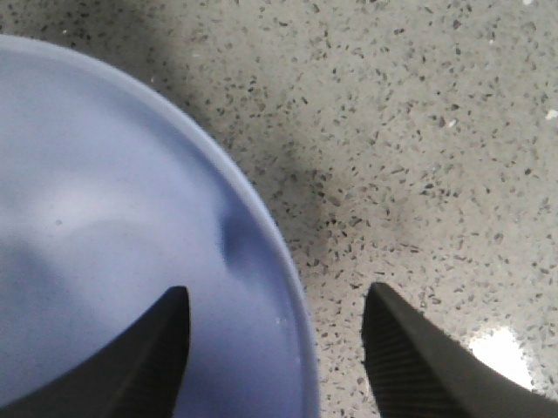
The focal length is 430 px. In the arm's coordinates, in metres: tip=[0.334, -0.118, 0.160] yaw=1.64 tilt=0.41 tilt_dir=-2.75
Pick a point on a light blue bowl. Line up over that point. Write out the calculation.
Light blue bowl: at (125, 206)
Going straight down, the gripper lands at: (284, 315)
Offset right in the picture ≈ -0.059 m
Offset up in the picture ≈ 0.032 m
Picture right, in the arm's axes = (cos(yaw), sin(yaw)) = (cos(1.64), sin(1.64)) = (-0.069, 0.998)
Picture up, in the arm's axes = (-sin(yaw), cos(yaw)) = (-0.998, -0.069)
Move = offset right · picture right + offset up · picture up = -0.059 · (-0.069, 0.998) + 0.032 · (-0.998, -0.069) = (-0.028, -0.061) m
Target = tip + move = (0.334, -0.118) + (-0.028, -0.061) = (0.306, -0.179) m
Distance to move = √((-0.028)² + (-0.061)²) = 0.067 m
Lined up before the move (within 0.02 m)? 0.067 ≥ 0.02, so no
